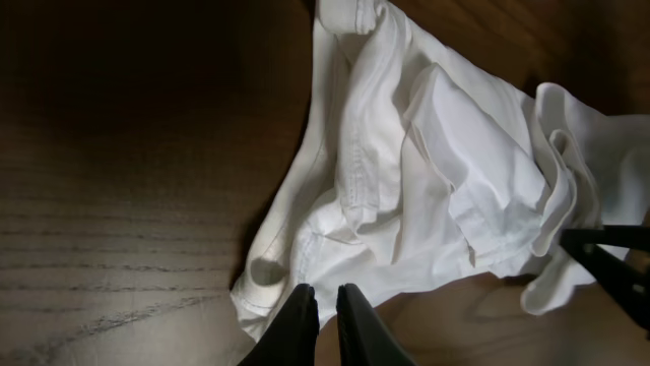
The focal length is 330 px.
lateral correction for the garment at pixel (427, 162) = right
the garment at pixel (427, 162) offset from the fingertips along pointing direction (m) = 0.11
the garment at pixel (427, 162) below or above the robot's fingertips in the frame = above
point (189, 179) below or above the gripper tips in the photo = above
